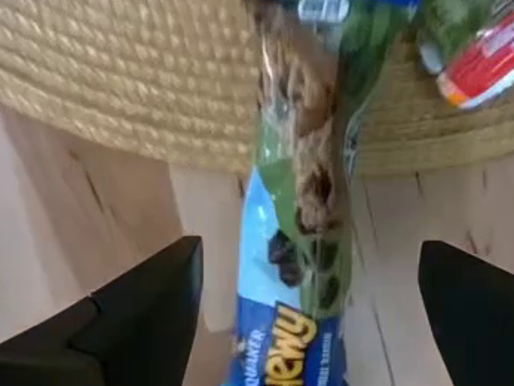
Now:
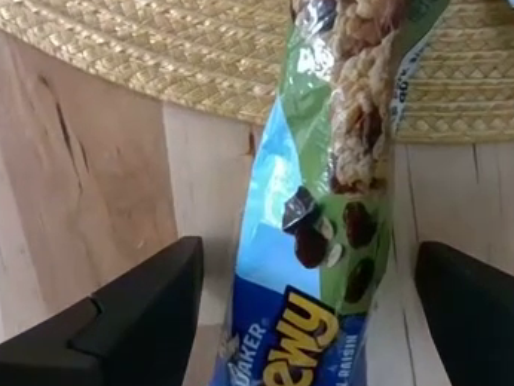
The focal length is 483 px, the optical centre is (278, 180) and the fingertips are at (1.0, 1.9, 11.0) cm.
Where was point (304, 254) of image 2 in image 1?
[285, 278]
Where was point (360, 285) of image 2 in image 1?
[330, 296]
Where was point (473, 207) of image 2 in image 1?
[420, 220]
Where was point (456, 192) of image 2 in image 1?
[406, 210]
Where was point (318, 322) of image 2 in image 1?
[302, 326]
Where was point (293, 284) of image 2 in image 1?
[280, 299]
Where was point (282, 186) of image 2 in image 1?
[266, 229]
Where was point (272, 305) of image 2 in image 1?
[267, 315]
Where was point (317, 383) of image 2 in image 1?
[306, 370]
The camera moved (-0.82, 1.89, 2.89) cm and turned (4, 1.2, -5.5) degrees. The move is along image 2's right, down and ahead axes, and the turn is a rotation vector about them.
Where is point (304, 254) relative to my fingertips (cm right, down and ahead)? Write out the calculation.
Match in image 1: (285, 278)
Lens distortion: small
With the camera's turn undone = (285, 278) rotated by (-4, -1.2, 5.5) degrees = (264, 313)
Shift in y = 313 - 254 = 59 px
Pixels from centre = 313 - 180 = 133 px
Depth = (focal length · move down - pixels from centre · move ahead) / shift = (483 · 1.89 - 133 · 2.89) / 59 = (912.87 - 384.37) / 59 = 528.5 / 59 = 9.0 cm
Right of the camera = (x - centre x) · depth / focal length = (304 - 278) · 9.0 / 483 = 0.5 cm
Down from the camera = (y - centre y) · depth / focal length = (254 - 180) · 9.0 / 483 = 1.4 cm
From the fingertips = (right, down, depth) - fingertips = (0.5, 1.4, 9.0) - (1.0, 1.9, 11.0) = (-0.5, -0.5, -2.0) cm
Between the fingers? maybe
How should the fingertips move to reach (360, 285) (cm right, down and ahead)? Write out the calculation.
Match in image 1: (330, 296)
Lens distortion: small
With the camera's turn undone = (330, 296) rotated by (-4, -1.2, 5.5) degrees = (308, 336)
Shift in x = 308 - 360 = -52 px
Pixels from centre = 308 - 278 = 30 px
Depth = (focal length · move right - pixels from centre · move ahead) / shift = (483 · (-0.82) - 30 · 2.89) / (-52) = (-396.06 - 86.7) / (-52) = -482.76 / (-52) = 9.3 cm
Right of the camera = (x - centre x) · depth / focal length = (360 - 278) · 9.3 / 483 = 1.6 cm
Down from the camera = (y - centre y) · depth / focal length = (285 - 180) · 9.3 / 483 = 2.0 cm
From the fingertips = (right, down, depth) - fingertips = (1.6, 2.0, 9.3) - (1.0, 1.9, 11.0) = (0.6, 0.1, -1.7) cm
Between the fingers? yes
